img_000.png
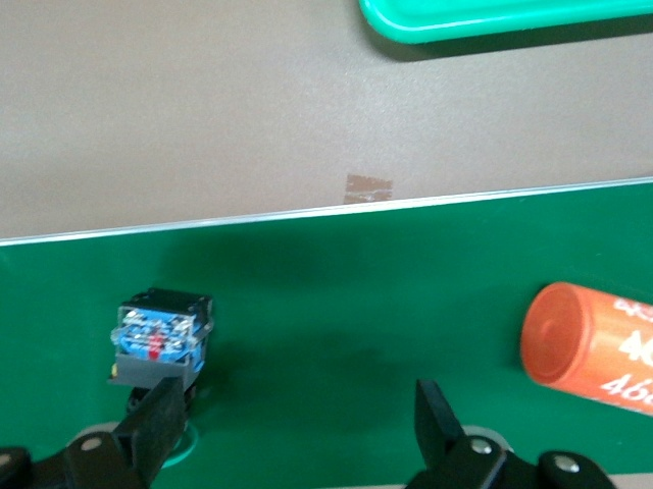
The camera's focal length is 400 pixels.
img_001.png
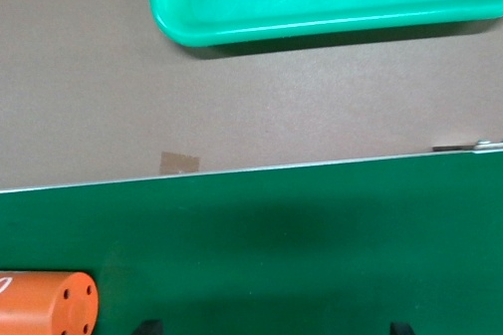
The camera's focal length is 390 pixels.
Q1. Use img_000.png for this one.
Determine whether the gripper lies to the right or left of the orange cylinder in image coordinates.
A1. left

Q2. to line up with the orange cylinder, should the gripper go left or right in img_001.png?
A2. left

